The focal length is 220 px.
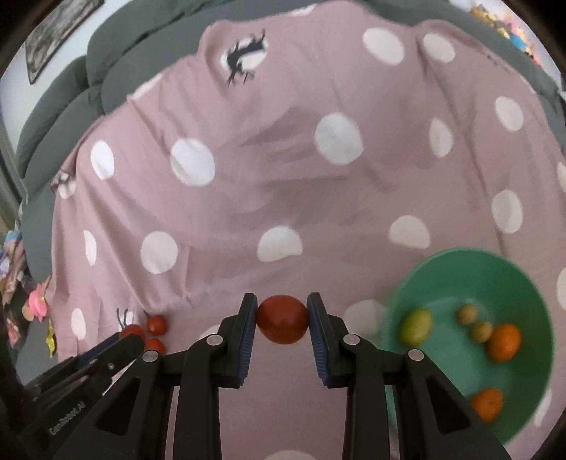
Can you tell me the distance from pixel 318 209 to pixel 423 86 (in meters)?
0.276

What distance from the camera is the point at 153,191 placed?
289 mm

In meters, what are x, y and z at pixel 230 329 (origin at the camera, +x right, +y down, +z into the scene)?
(-0.022, 0.038, 0.088)

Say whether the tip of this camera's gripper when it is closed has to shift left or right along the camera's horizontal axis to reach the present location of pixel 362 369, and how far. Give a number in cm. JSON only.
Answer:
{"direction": "right", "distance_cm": 2.6}

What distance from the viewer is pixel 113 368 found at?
3.79 inches

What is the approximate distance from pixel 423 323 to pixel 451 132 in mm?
324

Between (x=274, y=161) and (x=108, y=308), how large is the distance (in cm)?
38.3

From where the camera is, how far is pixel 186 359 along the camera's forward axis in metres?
0.065

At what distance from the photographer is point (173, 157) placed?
0.262 meters

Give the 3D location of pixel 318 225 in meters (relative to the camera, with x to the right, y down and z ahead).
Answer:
(0.056, -0.025, 0.327)

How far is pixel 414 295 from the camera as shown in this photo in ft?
0.610

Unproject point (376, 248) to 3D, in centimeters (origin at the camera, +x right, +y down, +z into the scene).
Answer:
(13.7, 0.9, 29.7)

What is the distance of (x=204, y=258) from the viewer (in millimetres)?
322

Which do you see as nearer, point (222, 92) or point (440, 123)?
point (222, 92)

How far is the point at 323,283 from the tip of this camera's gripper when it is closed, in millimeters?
128

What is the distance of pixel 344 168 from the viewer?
0.922 ft

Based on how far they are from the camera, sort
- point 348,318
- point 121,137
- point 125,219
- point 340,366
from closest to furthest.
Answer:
point 340,366, point 348,318, point 121,137, point 125,219

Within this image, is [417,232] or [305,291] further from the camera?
[417,232]

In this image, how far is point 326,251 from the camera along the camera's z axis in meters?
0.317

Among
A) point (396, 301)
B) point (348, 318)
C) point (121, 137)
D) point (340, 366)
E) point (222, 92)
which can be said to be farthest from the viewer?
point (121, 137)

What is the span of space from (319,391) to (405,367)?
0.525ft

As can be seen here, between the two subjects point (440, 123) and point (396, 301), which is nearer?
point (396, 301)

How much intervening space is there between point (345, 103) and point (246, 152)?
0.480ft

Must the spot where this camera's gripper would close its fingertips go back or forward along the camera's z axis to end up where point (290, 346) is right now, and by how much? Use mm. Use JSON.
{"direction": "forward", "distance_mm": 100}

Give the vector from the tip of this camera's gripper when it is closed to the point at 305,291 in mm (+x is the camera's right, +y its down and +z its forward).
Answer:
(27, 23, 131)

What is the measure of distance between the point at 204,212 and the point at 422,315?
0.313 meters

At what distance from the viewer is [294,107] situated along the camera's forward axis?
0.235 m
